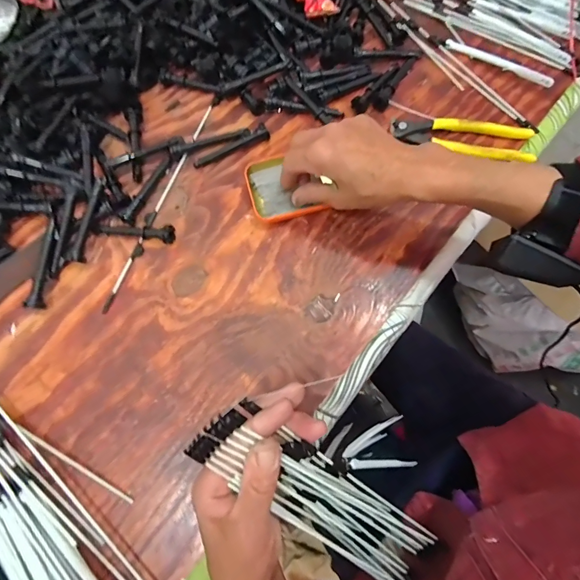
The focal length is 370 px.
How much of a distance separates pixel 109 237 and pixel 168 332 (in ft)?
0.431

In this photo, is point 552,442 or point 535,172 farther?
point 552,442

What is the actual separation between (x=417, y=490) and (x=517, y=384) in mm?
861

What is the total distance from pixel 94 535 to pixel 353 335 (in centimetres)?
27.5

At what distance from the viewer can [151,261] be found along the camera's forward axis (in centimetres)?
40.0

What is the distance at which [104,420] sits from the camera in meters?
0.357

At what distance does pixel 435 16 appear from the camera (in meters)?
0.496

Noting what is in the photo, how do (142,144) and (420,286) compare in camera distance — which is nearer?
(420,286)

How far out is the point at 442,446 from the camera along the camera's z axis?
502 millimetres

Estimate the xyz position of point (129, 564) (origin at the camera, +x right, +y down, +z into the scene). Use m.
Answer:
(-0.127, 0.217, 0.318)

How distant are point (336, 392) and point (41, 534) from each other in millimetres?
261

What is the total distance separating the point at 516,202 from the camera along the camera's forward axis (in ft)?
0.933

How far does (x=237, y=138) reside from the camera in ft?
1.449

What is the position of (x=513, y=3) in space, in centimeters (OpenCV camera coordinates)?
(31.3, -40.2, 48.8)

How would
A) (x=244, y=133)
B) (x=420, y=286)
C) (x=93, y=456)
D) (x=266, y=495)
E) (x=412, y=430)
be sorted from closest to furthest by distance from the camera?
(x=266, y=495)
(x=93, y=456)
(x=420, y=286)
(x=244, y=133)
(x=412, y=430)

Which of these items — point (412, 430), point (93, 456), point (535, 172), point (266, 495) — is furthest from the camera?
point (412, 430)

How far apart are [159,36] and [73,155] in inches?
7.82

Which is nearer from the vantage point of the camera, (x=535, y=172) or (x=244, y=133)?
(x=535, y=172)

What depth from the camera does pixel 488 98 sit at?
1.484 ft

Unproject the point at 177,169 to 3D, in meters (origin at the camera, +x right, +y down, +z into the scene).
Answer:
(-0.132, -0.142, 0.431)

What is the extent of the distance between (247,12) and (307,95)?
5.60 inches

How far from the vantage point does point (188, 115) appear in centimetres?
46.0

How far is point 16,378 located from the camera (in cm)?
36.9
